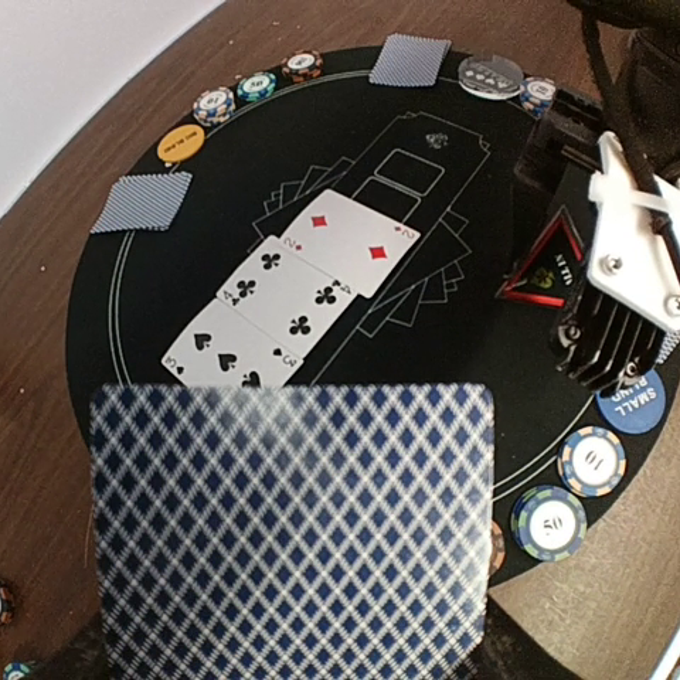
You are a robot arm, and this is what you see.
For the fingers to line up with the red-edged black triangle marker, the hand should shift 0.139 m right.
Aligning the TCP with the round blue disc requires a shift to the right.
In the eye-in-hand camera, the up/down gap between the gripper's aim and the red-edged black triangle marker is 0.024 m up.
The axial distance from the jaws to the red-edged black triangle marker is 0.181 m.
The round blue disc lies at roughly 0.232 m from the camera.
